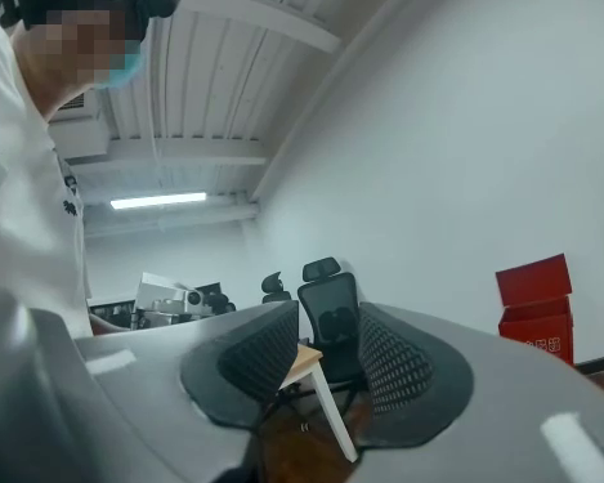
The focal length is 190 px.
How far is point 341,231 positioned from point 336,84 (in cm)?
111.8

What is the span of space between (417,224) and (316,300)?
37.35 inches

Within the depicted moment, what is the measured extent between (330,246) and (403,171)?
0.891 m

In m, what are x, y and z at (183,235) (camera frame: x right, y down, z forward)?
(-1.827, -0.063, 2.832)

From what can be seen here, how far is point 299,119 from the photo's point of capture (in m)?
1.416

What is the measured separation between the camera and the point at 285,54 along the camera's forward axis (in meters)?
1.117

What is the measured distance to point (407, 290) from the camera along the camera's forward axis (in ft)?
3.557

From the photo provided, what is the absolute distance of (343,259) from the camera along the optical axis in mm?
1540

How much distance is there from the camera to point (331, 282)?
58.50 inches

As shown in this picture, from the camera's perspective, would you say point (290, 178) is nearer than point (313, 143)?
No

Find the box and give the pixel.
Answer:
(537, 299)

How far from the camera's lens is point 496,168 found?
512 mm

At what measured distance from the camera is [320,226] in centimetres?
169.7

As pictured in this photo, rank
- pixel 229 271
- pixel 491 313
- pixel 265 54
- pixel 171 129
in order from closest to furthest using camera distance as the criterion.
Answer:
pixel 491 313, pixel 265 54, pixel 171 129, pixel 229 271

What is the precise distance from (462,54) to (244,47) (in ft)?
4.609

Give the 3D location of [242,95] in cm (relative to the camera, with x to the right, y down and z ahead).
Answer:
(-56.0, -124.9, 141.6)

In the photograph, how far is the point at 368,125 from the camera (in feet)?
3.328

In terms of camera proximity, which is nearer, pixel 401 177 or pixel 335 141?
pixel 401 177
